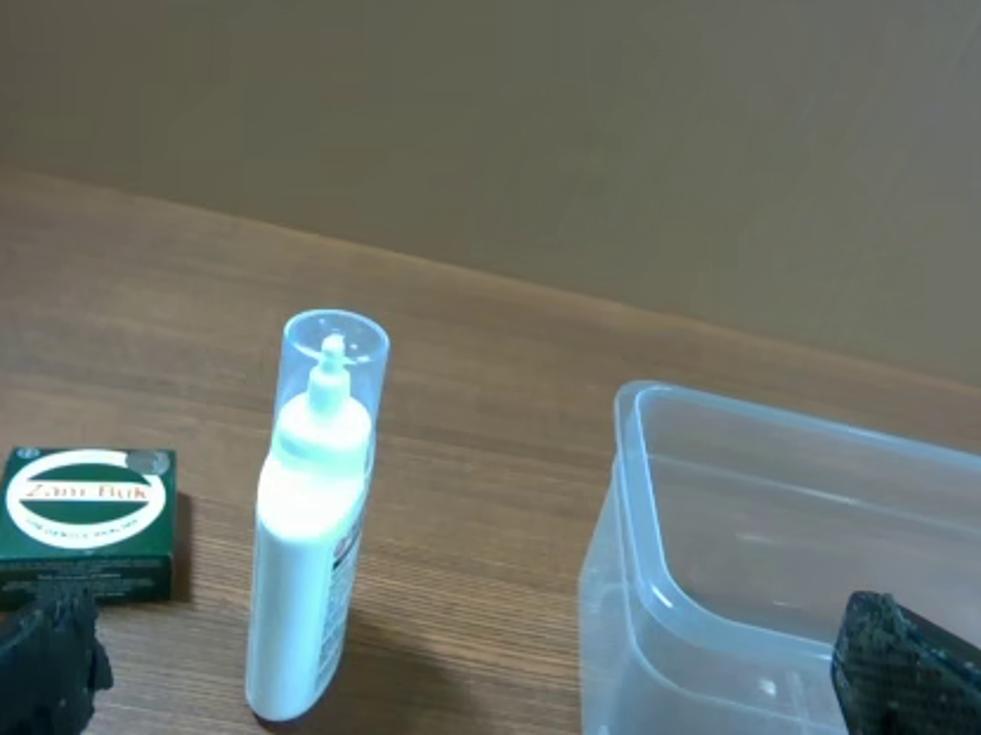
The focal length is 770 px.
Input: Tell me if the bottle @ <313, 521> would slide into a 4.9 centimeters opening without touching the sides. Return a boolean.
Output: True
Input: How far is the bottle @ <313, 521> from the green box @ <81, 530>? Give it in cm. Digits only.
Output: 12.1
